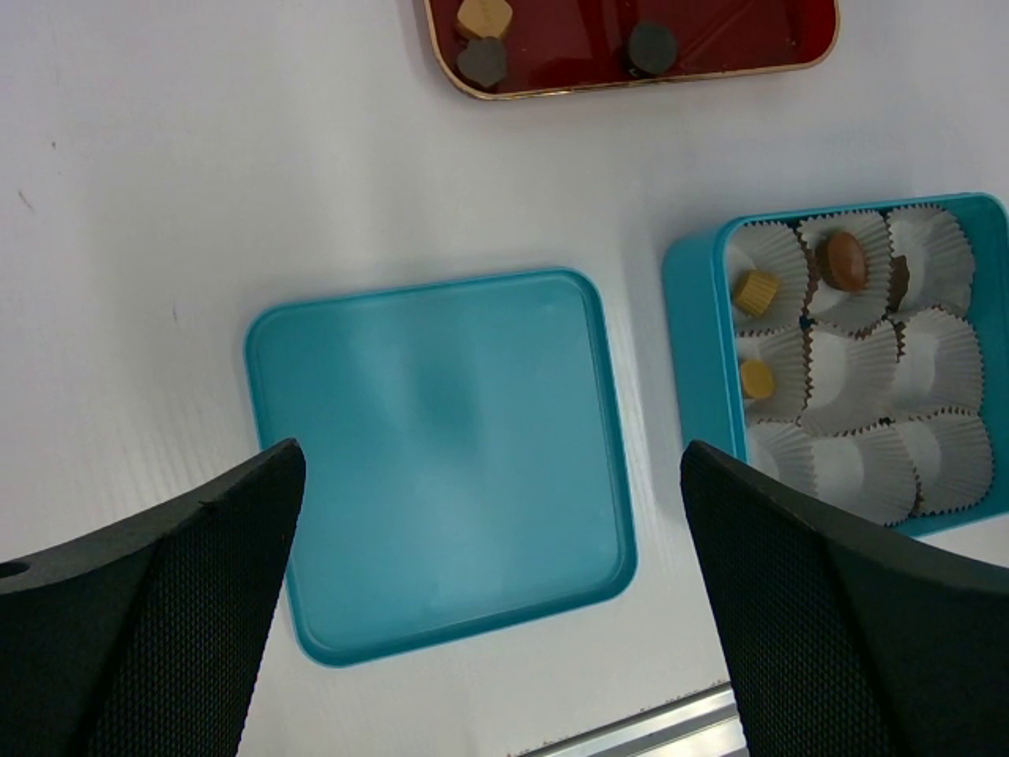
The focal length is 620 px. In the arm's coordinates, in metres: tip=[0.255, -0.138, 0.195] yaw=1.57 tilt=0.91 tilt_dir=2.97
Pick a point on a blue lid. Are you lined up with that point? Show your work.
Blue lid: pixel (443, 450)
Going straight down, the gripper lands at: (420, 421)
Offset right in the image ≈ 0.012 m
Offset up in the image ≈ -0.016 m
Image right, in the arm's axes = (cos(yaw), sin(yaw)) = (cos(1.57), sin(1.57)) = (0.001, 1.000)
Image up, in the arm's axes = (-sin(yaw), cos(yaw)) = (-1.000, 0.001)
Move = offset right × image right + offset up × image up = 0.012 × (0.001, 1.000) + (-0.016) × (-1.000, 0.001) = (0.016, 0.012) m
New position = tip + move = (0.255, -0.138) + (0.016, 0.012) = (0.271, -0.126) m
Distance to move = √(0.016² + 0.012²) = 0.02000 m
Lined up (within 0.02 m)? 0.02000 ≥ 0.02, so no
